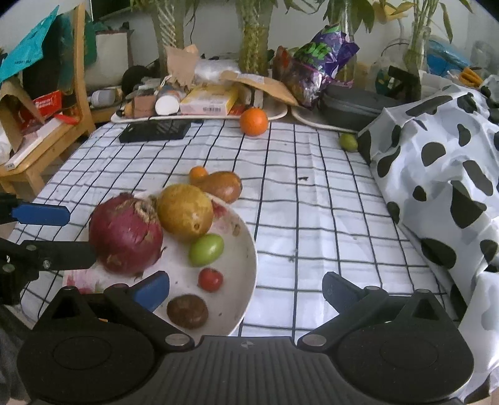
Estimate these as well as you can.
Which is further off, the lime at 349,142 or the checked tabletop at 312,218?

lime

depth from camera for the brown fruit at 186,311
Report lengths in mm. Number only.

173

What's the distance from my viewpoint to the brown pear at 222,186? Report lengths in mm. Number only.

268

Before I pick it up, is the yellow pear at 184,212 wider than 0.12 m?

no

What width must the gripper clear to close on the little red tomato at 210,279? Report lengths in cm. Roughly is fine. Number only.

2

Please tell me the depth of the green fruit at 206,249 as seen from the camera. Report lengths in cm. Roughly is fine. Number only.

22

